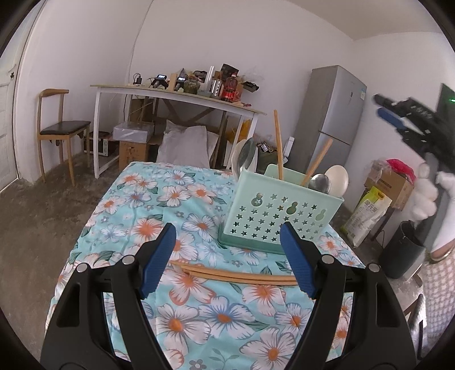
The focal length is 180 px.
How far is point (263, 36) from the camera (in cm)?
172.7
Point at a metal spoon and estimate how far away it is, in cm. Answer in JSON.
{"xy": [320, 182], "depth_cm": 24.3}
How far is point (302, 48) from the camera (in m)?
1.801
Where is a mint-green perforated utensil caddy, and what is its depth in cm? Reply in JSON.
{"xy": [284, 213], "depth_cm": 25.9}
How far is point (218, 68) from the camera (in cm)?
188.9
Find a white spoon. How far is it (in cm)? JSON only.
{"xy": [337, 178], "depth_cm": 24.1}
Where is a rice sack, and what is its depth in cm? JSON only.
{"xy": [367, 213], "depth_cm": 113.0}
